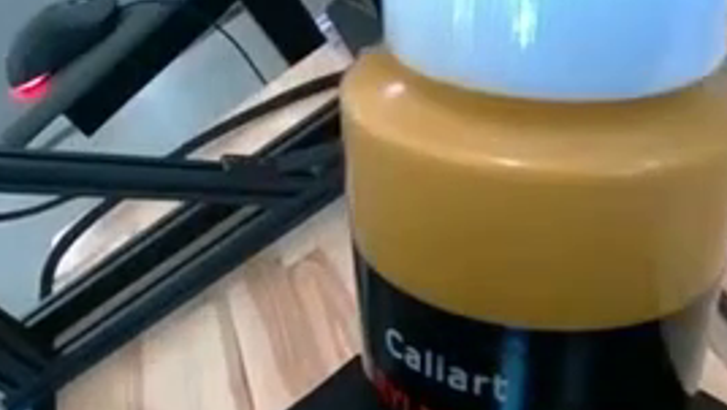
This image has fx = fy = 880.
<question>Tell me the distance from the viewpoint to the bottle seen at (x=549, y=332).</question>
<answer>roughly 0.065 metres</answer>
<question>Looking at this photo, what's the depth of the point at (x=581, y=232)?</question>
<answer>roughly 0.061 metres</answer>
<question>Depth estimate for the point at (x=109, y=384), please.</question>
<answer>roughly 0.588 metres</answer>
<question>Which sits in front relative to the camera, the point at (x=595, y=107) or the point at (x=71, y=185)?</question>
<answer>the point at (x=595, y=107)</answer>
